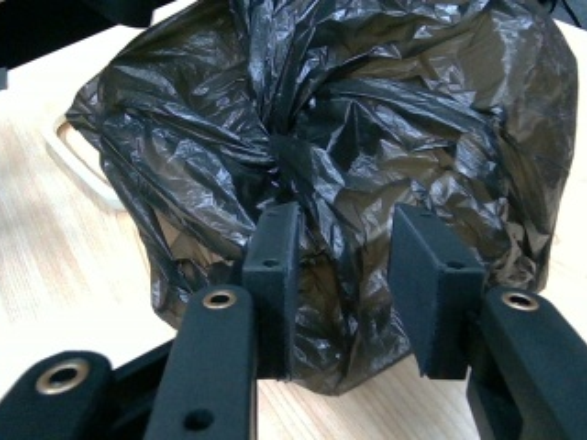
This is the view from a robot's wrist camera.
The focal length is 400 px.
The z-distance from the camera to the knot near (x=285, y=156) is 14.3 centimetres.
The z-distance from the camera to the spot at pixel (x=499, y=219) is 14.3 centimetres.
The z-distance from the camera to the spot at pixel (x=149, y=376) is 6.8 centimetres.
The z-distance from the camera to the spot at pixel (x=360, y=44) is 17.8 centimetres.
The z-distance from the camera to the spot at pixel (x=50, y=263) is 30.1 centimetres.
The z-distance from the camera to the spot at pixel (x=441, y=310) is 7.4 centimetres.
Measured from the camera, the spot at pixel (x=507, y=332) is 6.1 centimetres away.
The straight-line distance between the knot near (x=285, y=156) and the spot at pixel (x=107, y=134) is 8.1 centimetres.
